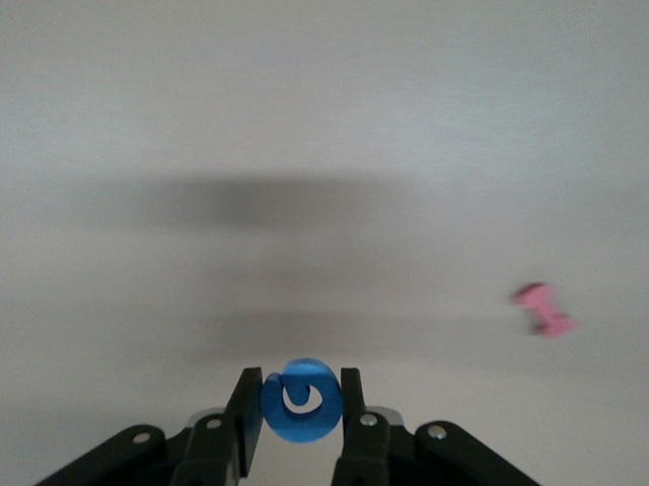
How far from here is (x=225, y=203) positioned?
0.229 metres

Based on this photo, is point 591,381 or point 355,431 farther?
point 591,381

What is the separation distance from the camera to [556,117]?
0.206m

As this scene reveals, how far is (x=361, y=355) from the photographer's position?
0.787ft

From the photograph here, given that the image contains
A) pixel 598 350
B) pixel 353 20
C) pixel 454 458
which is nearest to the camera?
pixel 454 458

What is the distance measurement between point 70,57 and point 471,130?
228mm

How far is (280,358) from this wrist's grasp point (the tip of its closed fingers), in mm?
84

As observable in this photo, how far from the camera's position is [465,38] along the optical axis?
0.665 feet

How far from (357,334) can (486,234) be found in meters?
0.095

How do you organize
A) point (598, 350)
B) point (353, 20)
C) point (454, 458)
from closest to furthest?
point (454, 458) < point (353, 20) < point (598, 350)

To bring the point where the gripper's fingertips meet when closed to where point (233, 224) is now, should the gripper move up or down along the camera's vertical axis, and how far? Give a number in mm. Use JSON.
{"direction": "up", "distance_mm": 72}

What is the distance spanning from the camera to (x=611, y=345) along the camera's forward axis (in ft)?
0.742

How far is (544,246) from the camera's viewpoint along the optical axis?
219 millimetres

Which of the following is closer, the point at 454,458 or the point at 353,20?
the point at 454,458

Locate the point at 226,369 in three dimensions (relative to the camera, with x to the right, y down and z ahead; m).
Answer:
(-0.064, 0.079, 0.249)

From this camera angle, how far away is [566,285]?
222mm

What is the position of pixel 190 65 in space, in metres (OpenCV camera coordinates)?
(-0.076, -0.100, 0.216)

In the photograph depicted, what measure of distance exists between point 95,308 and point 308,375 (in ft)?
0.572

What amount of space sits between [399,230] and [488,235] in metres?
0.050

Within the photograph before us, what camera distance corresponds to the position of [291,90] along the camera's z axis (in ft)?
0.703

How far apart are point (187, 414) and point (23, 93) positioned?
0.720 ft

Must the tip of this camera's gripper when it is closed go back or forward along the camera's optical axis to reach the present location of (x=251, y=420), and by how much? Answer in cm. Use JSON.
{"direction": "back", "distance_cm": 2.9}

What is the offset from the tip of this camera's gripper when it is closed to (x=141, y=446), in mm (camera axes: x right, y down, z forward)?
(-38, -6, -60)

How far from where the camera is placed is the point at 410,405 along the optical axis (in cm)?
24.4

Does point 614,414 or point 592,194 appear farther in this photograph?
point 614,414

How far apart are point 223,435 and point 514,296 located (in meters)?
0.182

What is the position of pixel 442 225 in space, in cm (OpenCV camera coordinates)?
(6.5, -1.1, 22.1)
